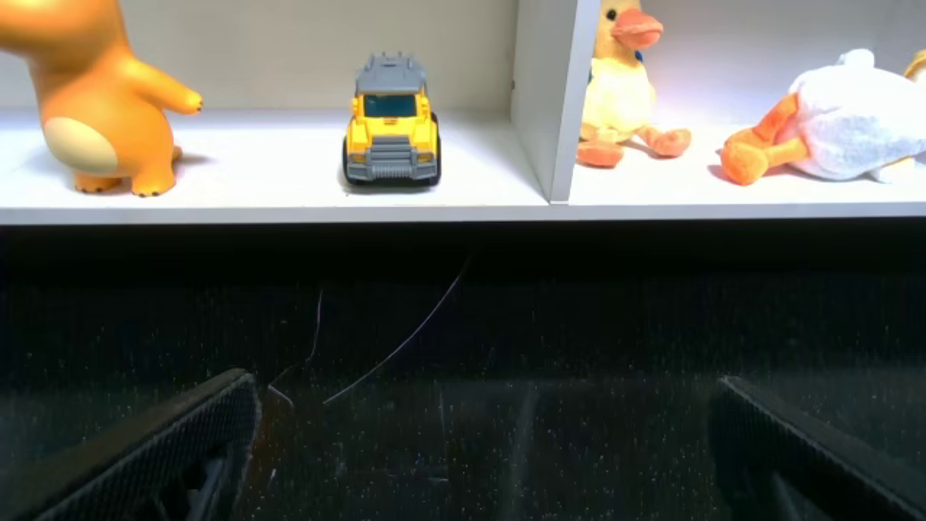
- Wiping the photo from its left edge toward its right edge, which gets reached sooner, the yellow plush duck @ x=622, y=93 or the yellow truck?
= the yellow truck
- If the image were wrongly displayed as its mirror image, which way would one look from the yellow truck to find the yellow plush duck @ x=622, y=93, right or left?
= left
